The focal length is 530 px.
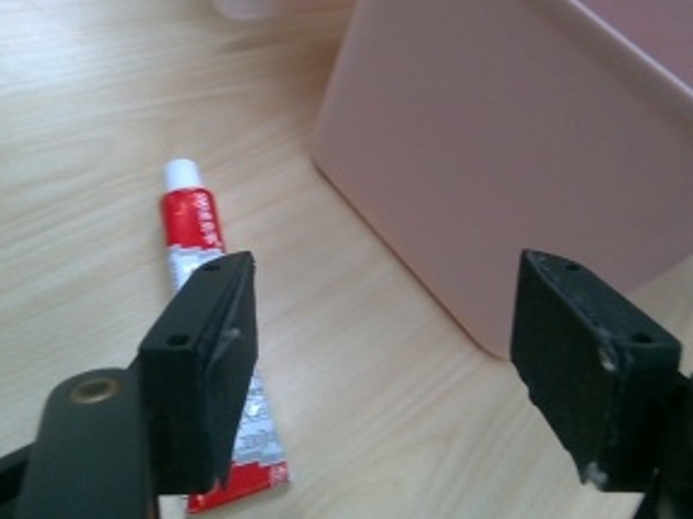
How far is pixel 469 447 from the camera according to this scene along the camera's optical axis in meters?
0.199

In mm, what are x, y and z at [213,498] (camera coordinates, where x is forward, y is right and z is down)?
(152, -39, 70)

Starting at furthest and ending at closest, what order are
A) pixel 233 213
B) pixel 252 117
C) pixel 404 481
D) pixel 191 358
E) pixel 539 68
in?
pixel 252 117 → pixel 233 213 → pixel 404 481 → pixel 539 68 → pixel 191 358

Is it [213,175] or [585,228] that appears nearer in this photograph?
[585,228]

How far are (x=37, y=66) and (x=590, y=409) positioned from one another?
25.7 cm

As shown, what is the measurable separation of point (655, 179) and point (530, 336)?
7.9 centimetres

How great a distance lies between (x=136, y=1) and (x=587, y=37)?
24.1 cm

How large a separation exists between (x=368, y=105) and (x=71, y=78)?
5.40 inches

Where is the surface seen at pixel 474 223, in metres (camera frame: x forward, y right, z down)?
(0.197, 0.048, -0.014)

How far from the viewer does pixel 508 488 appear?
0.641 feet

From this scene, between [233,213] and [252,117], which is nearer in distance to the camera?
[233,213]

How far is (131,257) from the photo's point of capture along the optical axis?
0.195 meters

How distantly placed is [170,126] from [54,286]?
94mm

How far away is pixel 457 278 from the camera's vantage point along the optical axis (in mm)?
215

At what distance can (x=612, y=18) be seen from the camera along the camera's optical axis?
317 millimetres

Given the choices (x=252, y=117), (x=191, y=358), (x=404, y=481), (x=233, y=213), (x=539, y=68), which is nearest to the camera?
(x=191, y=358)

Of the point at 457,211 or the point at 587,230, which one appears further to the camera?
the point at 457,211

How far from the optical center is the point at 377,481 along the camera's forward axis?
18.0 cm

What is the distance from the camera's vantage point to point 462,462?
19.5 centimetres

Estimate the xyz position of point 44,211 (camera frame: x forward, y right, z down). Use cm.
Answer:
(19.4, -11.3, -1.8)

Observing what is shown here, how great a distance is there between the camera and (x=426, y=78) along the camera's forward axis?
18.4cm

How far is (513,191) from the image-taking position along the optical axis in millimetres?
179

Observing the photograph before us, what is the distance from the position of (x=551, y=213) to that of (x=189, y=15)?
0.228 m
